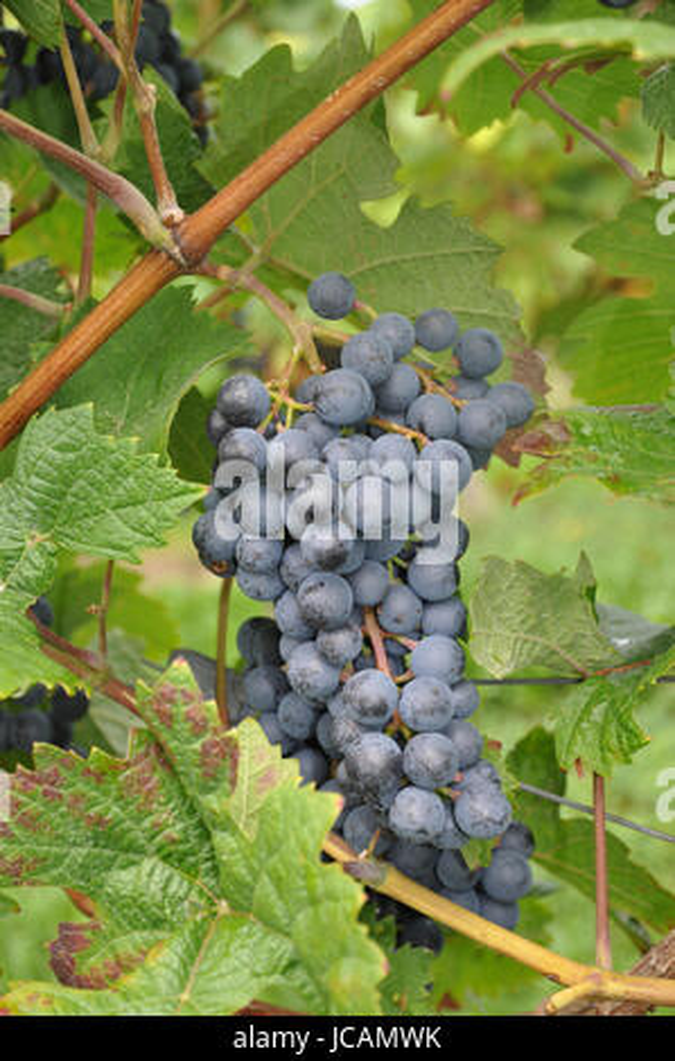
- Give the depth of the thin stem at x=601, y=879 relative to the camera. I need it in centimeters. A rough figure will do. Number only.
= 48
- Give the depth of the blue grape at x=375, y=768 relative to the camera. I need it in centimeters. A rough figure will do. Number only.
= 43
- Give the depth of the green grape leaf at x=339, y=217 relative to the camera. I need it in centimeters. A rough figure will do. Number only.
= 53
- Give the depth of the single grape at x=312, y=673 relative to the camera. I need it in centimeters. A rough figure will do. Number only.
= 45
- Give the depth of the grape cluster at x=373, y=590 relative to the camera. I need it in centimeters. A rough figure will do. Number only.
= 45
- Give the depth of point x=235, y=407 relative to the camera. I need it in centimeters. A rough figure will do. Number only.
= 46
